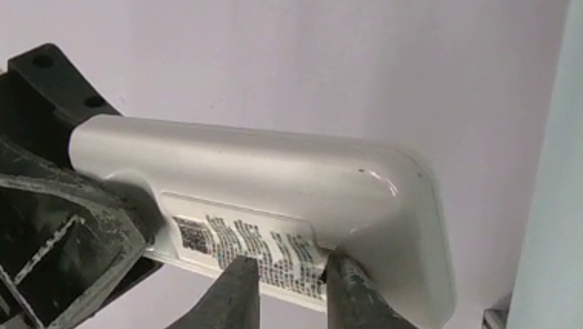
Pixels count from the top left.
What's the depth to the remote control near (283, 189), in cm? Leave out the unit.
14.9

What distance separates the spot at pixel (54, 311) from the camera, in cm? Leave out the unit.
23.4

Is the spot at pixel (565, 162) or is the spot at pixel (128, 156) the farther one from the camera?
spot at pixel (565, 162)

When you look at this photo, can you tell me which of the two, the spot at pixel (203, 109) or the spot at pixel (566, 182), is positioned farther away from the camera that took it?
spot at pixel (203, 109)

